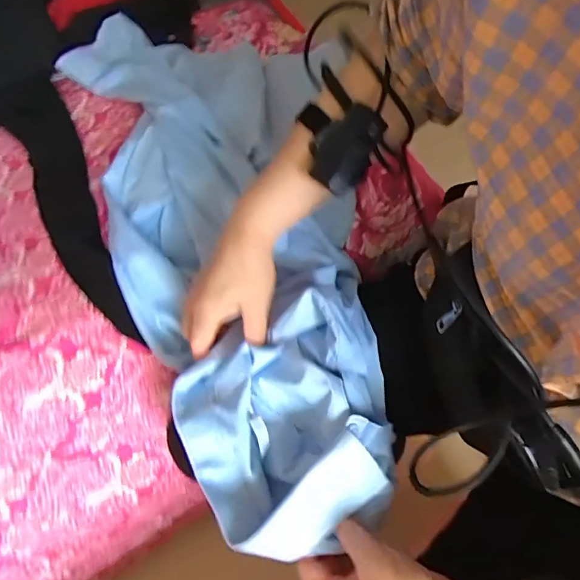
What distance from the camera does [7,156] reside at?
62.5 centimetres

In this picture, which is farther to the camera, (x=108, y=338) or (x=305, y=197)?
(x=108, y=338)

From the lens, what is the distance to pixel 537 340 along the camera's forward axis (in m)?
0.302

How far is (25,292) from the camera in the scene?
0.541 m

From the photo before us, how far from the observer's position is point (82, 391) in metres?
0.520

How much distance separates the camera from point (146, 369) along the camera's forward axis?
0.527 metres

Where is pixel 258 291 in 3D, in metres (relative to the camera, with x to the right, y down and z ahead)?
(-0.028, 0.001, 0.415)

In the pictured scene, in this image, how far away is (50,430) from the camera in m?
0.522

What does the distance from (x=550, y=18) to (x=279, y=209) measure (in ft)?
0.789

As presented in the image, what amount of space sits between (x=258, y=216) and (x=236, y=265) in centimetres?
4.7

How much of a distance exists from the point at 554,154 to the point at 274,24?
60.7 cm

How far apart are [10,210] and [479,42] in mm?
569

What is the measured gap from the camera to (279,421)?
1.397ft

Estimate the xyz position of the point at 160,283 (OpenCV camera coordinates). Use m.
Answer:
(-0.136, -0.006, 0.491)

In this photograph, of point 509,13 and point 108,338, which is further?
point 108,338

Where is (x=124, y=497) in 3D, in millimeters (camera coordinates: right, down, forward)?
(-201, 253, 569)

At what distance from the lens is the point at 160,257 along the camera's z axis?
505 millimetres

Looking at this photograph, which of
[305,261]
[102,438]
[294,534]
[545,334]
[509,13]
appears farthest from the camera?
[102,438]

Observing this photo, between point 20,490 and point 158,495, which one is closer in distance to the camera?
point 20,490

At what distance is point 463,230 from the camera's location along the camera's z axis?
17.96 inches

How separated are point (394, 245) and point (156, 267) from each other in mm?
302

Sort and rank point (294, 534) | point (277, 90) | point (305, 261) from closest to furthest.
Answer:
point (294, 534) < point (305, 261) < point (277, 90)

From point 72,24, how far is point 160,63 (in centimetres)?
19.8
